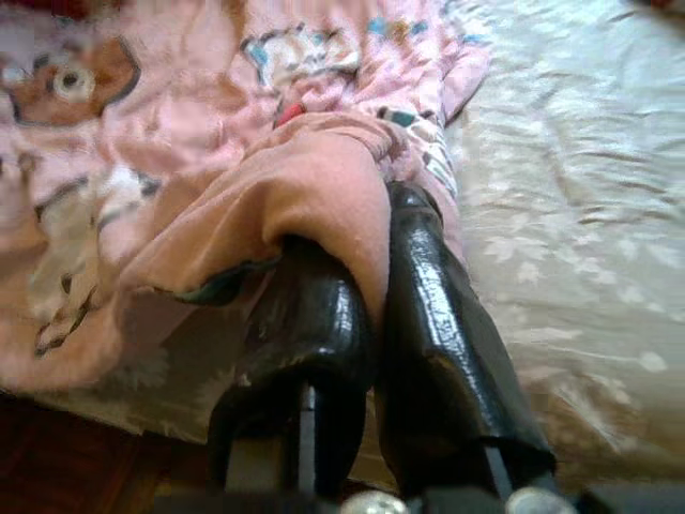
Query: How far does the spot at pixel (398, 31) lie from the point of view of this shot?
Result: 74.6cm.
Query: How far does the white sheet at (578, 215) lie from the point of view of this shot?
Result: 53.3cm.
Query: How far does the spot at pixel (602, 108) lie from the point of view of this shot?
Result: 67.0cm.
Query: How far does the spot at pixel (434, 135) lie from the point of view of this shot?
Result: 48.2cm.
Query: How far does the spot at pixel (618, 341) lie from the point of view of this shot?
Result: 43.1cm.
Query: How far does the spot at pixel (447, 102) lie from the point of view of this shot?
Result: 65.6cm.
